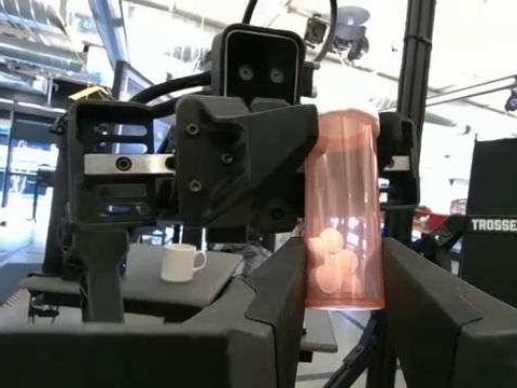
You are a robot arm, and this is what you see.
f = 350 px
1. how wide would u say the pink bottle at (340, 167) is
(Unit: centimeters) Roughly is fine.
2 cm.
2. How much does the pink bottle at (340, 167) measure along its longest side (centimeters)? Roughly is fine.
6 cm.
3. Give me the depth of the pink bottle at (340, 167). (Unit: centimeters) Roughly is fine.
11 cm.
